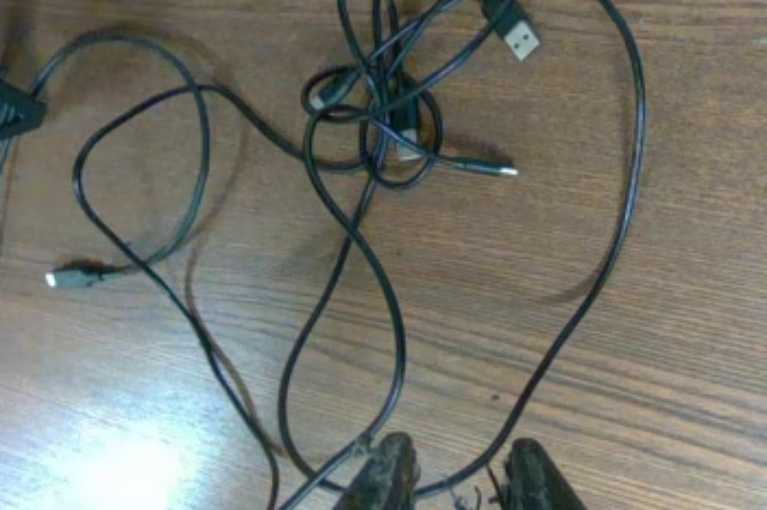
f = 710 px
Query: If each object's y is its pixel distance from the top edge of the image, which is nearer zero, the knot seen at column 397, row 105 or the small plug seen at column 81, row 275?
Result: The knot.
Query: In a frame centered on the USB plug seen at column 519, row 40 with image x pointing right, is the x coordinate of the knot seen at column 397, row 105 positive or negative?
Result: Negative.
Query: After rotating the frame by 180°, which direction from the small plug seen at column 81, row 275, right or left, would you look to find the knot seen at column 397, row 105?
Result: Left.
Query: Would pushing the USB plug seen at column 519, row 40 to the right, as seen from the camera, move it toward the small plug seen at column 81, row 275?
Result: No.
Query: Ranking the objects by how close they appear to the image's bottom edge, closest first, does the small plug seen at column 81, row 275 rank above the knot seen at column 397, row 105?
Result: Yes.
